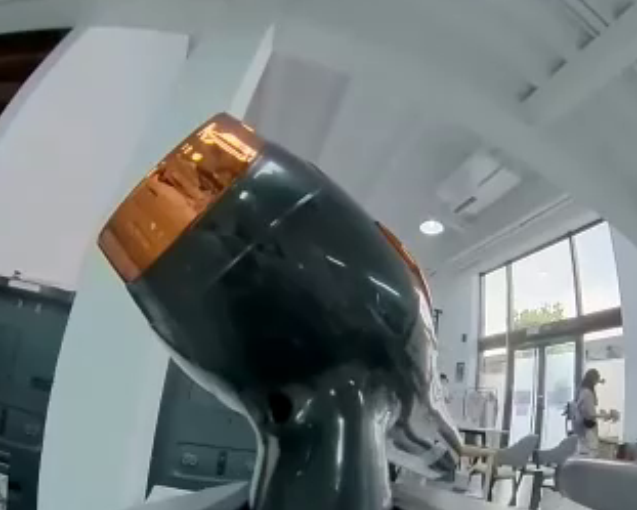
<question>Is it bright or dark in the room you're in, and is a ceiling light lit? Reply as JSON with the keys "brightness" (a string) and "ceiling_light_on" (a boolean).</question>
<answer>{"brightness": "bright", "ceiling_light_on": true}</answer>
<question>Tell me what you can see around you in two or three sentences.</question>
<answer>A dark hair dryer with a coppery metallic end fills the middle of my view. Behind it is a white room with a sloping ceiling, and dark panels are partly visible on the left. On the right, a person stands near tall windows and glass doors, with chairs nearby.</answer>
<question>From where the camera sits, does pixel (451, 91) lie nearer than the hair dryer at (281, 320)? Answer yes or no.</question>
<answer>no</answer>
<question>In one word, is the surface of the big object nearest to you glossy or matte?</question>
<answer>Glossy</answer>
